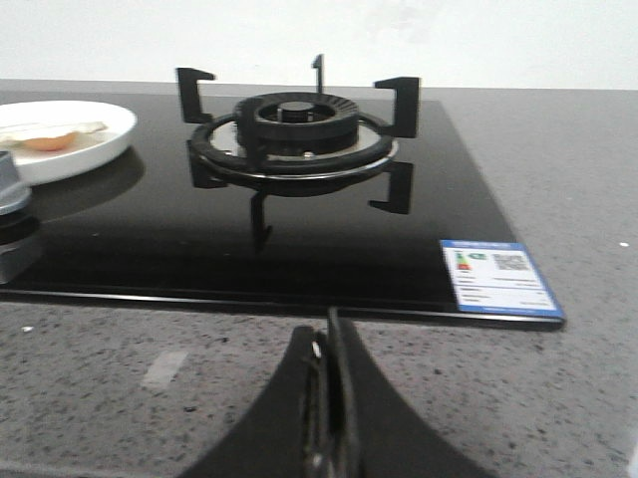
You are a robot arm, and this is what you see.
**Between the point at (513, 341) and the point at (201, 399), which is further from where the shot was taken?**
The point at (513, 341) is farther.

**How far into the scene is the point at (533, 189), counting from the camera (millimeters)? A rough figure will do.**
375 mm from the camera.

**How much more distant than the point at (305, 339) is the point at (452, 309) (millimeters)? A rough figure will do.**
About 133 mm further away.

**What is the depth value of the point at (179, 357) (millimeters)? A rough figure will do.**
213 mm from the camera.

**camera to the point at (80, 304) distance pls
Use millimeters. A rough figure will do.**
244 mm from the camera.

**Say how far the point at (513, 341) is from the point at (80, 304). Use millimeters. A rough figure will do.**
Roughly 207 mm.

